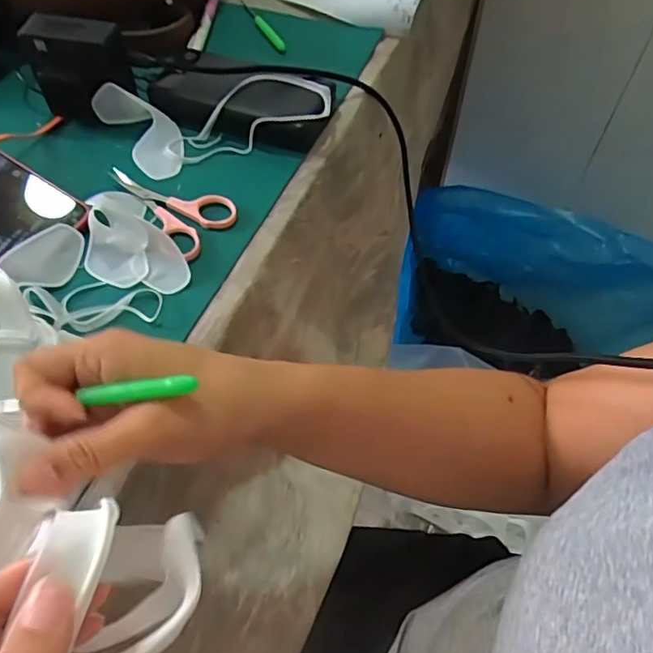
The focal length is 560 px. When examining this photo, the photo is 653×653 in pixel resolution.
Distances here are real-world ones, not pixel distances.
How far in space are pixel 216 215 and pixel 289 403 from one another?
0.213 meters

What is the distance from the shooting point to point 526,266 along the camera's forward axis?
1126 millimetres

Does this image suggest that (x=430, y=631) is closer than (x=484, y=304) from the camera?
Yes

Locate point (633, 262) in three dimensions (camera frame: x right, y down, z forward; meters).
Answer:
(0.521, -0.108, 0.972)

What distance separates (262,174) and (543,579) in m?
0.359

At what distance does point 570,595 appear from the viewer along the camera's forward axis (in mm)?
225

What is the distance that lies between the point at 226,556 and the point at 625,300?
0.924 metres

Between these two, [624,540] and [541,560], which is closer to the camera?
[624,540]

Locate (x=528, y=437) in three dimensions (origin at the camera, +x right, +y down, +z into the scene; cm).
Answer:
(12.7, 7.0, 35.6)

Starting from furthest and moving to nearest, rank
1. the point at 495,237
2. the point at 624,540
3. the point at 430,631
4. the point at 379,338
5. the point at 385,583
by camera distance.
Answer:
the point at 495,237 → the point at 379,338 → the point at 385,583 → the point at 430,631 → the point at 624,540

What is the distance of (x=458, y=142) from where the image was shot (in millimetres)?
1100

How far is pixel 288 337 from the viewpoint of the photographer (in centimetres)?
44.4

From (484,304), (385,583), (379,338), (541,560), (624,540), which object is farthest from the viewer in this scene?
(484,304)

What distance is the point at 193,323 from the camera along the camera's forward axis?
0.385m

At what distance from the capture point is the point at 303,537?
42.5 cm

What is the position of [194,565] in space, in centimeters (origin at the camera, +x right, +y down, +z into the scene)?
(-5.8, 10.5, 24.3)

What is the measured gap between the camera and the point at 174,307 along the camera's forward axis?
15.38 inches

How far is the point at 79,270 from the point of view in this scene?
0.413 meters

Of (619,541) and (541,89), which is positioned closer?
(619,541)

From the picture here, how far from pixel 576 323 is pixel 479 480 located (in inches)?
36.63

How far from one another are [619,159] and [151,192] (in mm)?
1083

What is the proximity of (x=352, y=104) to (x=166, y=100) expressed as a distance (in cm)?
16.3

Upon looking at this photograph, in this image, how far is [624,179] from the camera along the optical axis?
123.9 cm
